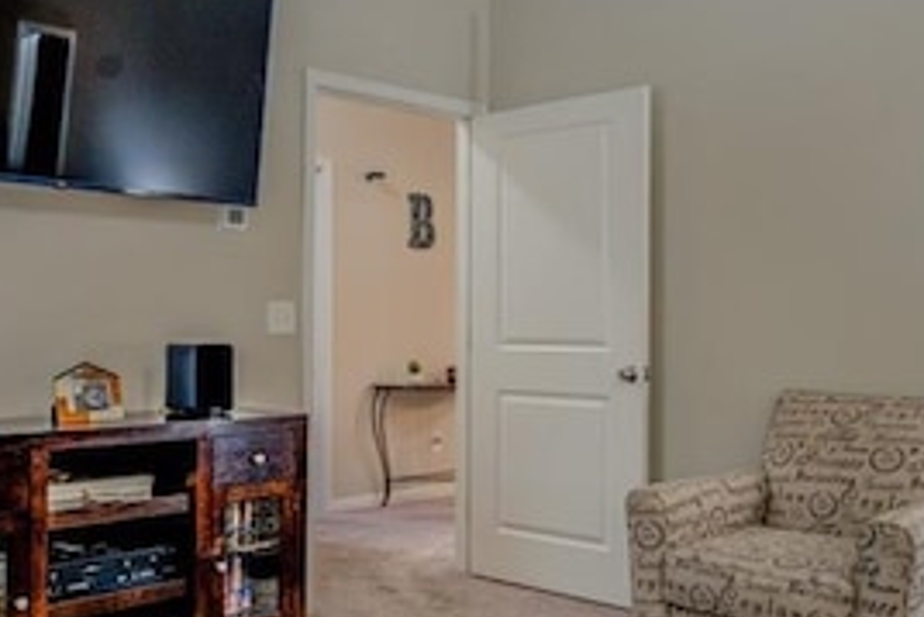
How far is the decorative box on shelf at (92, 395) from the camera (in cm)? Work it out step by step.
Edges: (51, 395), (123, 395)
Physical span ≈ 21.6 cm
Span in pixels = 123 - 51 = 72 px
Focal length ≈ 1120 px
Distance = focal length * physical span / span in pixels = 1120 * 21.6 / 72 = 336.0 cm
